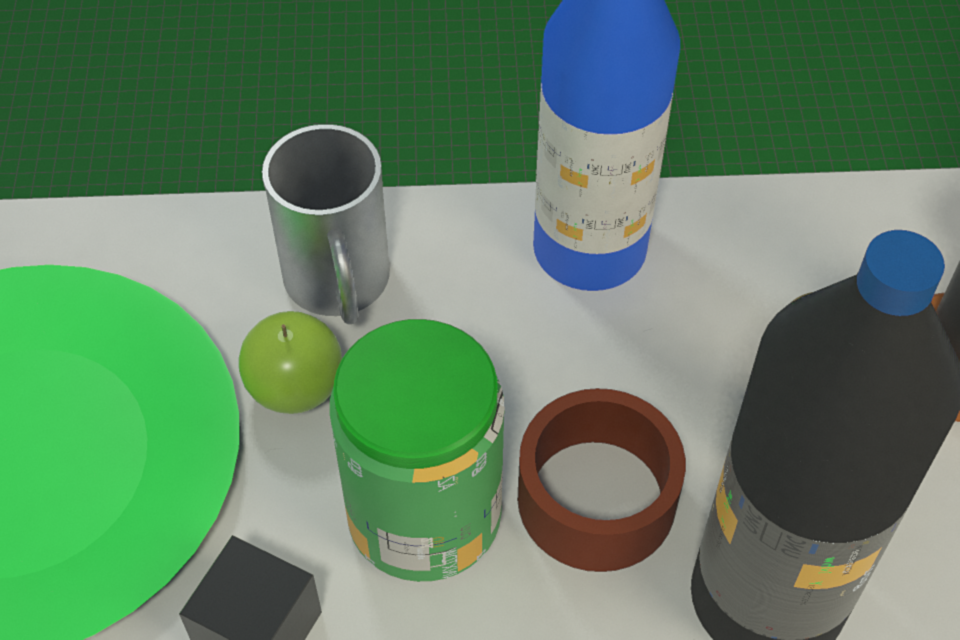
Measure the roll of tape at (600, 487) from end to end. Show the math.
Actual size ≈ 10.4 cm
Edges: (596, 571), (606, 389)
Apparent size = sqrt((606 - 596)^2 + (571 - 389)^2) = 182 px
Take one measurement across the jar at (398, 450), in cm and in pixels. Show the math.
Actual size ≈ 8.5 cm
Edges: (336, 450), (502, 450)
Apparent size = 502 - 336 = 166 px
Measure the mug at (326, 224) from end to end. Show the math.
Actual size ≈ 12.2 cm
Edges: (317, 125), (335, 315)
Apparent size = sqrt((335 - 317)^2 + (315 - 125)^2) = 191 px
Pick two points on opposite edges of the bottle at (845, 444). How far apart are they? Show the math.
Actual size ≈ 8.4 cm
Edges: (739, 413), (928, 469)
Apparent size = sqrt((928 - 739)^2 + (469 - 413)^2) = 197 px
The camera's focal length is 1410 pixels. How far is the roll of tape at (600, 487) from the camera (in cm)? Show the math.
Distance = focal length * actual size / apparent size = 1410 * 10.4 / 182 = 80.6 cm
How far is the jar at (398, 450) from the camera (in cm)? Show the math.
Distance = focal length * actual size / apparent size = 1410 * 8.5 / 166 = 72.2 cm
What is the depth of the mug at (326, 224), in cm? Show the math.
Distance = focal length * actual size / apparent size = 1410 * 12.2 / 191 = 90.1 cm
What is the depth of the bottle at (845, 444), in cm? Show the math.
Distance = focal length * actual size / apparent size = 1410 * 8.4 / 197 = 60.1 cm
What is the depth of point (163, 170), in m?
1.789
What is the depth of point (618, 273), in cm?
90.9
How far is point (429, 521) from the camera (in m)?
0.735
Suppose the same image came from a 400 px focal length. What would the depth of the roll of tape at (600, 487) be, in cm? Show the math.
Distance = focal length * actual size / apparent size = 400 * 10.4 / 182 = 22.9 cm
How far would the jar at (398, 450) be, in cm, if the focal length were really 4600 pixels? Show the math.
Distance = focal length * actual size / apparent size = 4600 * 8.5 / 166 = 235.5 cm
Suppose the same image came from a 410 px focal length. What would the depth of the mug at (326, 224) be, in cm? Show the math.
Distance = focal length * actual size / apparent size = 410 * 12.2 / 191 = 26.2 cm
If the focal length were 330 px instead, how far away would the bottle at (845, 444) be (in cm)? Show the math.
Distance = focal length * actual size / apparent size = 330 * 8.4 / 197 = 14.1 cm
